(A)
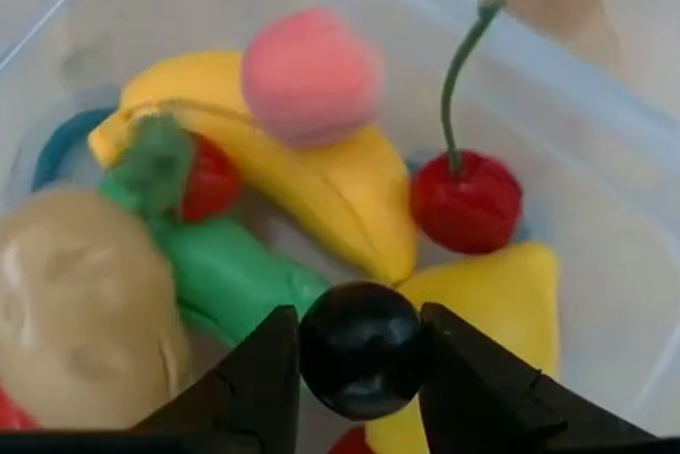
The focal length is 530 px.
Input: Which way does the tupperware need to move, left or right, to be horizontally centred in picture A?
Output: right
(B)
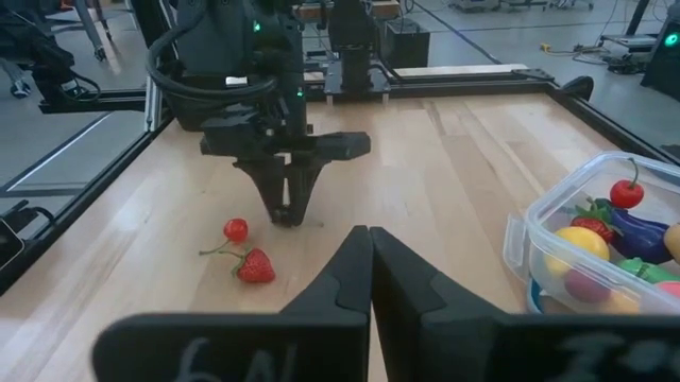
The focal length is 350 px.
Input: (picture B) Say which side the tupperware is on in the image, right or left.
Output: right
